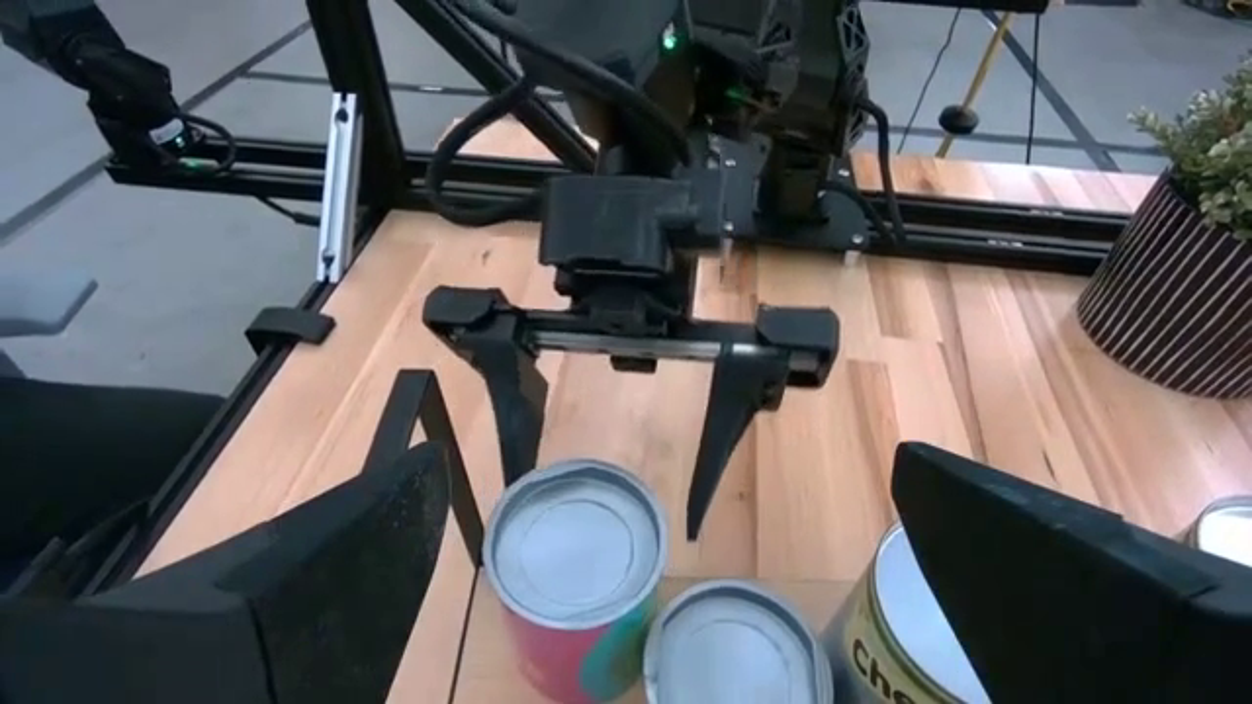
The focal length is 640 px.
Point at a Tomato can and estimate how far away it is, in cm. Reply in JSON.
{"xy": [576, 544], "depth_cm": 22.3}
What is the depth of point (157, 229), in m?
1.917
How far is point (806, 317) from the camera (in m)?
0.254
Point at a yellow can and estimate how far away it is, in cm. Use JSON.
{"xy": [889, 638], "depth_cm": 18.6}
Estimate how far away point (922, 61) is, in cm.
262.8
